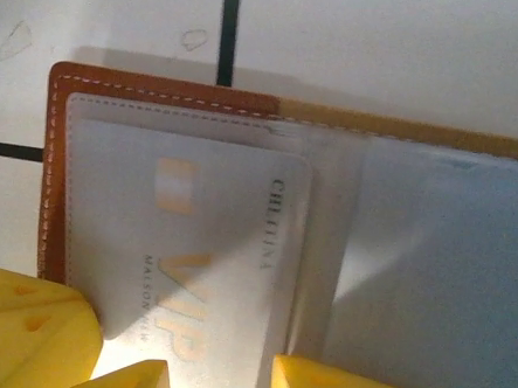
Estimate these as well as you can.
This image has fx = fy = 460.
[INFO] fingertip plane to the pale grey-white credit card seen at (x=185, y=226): 0.019m
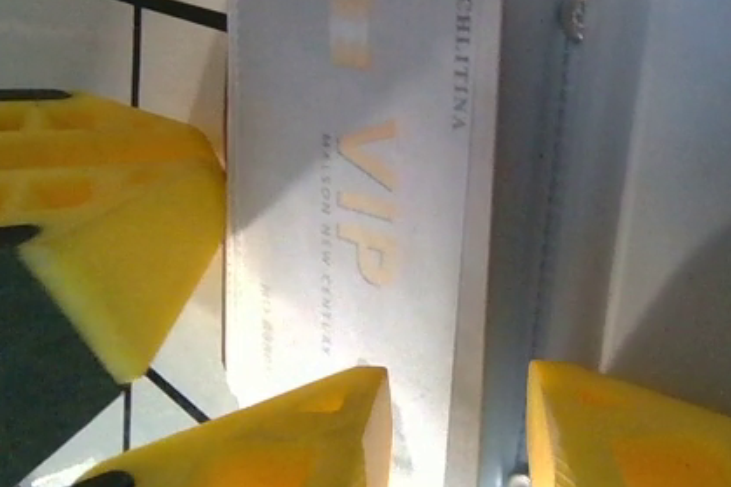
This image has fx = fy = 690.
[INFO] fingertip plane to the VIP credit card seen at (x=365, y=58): 0.029m
